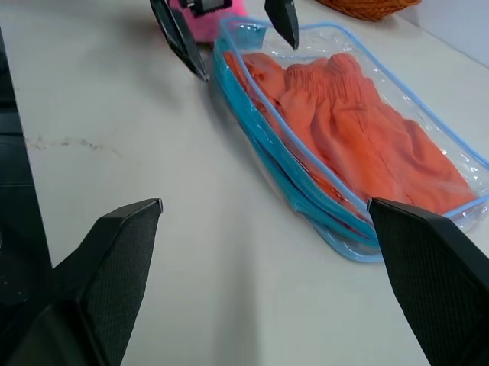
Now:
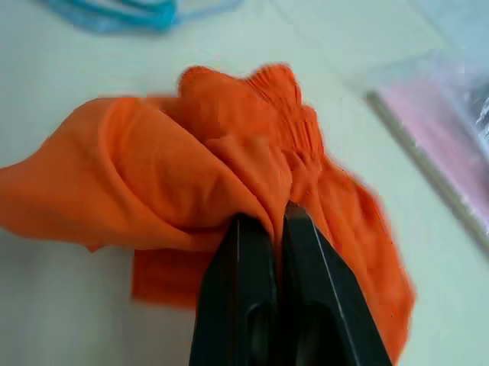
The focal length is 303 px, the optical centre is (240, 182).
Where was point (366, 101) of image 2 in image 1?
out of view
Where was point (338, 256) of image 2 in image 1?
on the gripper
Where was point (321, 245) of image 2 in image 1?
on the gripper
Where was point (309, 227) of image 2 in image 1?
on the gripper
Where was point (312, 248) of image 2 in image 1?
on the gripper
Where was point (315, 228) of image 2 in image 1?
on the gripper
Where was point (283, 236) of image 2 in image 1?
on the gripper
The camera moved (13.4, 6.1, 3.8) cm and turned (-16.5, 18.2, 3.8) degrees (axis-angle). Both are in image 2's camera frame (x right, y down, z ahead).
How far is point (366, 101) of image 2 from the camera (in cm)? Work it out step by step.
Same point in image 1: out of view, so can't triangulate
Depth by eye ≈ 30.1 cm
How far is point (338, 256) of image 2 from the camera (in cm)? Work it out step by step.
Same point in image 1: it moves with the camera, so can't triangulate
Depth by eye ≈ 6.7 cm
